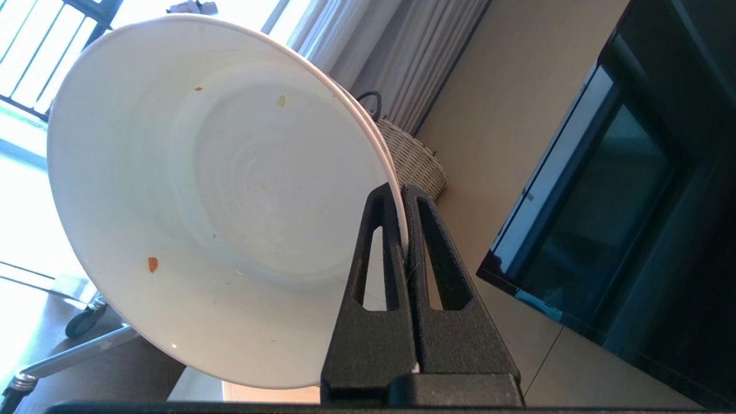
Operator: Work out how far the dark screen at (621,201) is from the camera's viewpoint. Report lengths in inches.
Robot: 22.0 in
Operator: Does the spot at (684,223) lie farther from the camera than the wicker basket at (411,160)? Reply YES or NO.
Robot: NO
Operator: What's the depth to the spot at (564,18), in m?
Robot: 1.003 m
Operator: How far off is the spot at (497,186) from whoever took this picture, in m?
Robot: 0.957 m
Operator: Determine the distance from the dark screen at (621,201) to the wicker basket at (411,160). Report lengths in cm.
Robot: 56.4 cm
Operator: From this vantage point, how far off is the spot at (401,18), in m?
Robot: 1.367 m
